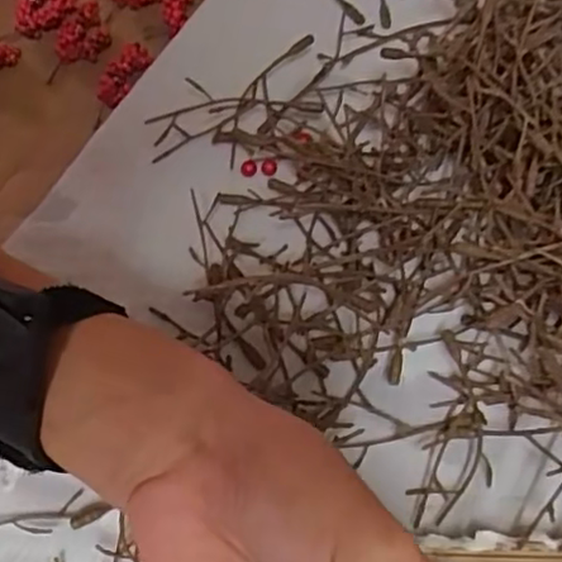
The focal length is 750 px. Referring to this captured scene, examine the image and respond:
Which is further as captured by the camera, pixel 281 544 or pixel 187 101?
pixel 187 101

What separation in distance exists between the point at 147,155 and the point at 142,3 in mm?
447

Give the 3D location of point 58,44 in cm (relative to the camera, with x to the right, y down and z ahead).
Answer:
(-21.3, -22.4, 71.4)

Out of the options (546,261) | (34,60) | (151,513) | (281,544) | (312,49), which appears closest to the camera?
(281,544)

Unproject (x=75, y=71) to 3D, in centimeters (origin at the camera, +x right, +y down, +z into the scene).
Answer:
(-19.6, -19.7, 70.7)

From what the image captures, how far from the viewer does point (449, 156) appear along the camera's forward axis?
0.36 m

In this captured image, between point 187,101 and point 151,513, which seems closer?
point 151,513

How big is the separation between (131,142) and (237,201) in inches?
2.38

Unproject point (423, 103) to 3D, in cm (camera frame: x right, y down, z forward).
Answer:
(6.4, -8.2, 37.3)

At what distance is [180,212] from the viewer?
0.34 m

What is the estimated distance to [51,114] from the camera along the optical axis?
26.92 inches

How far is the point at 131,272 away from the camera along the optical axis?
1.091 feet

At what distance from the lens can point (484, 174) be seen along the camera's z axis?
1.150ft

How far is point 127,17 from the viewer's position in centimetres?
74.2

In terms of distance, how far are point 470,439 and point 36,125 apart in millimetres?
513

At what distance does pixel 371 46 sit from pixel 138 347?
23.3 centimetres

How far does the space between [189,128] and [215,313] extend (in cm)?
9.4

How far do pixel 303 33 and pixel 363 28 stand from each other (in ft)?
0.13

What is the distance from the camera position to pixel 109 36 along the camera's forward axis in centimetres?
71.3

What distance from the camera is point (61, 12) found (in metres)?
0.72

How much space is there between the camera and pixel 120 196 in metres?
0.35

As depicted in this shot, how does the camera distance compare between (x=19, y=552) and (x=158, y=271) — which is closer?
(x=19, y=552)

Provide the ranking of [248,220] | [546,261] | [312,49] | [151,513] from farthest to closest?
[312,49] > [248,220] > [546,261] > [151,513]
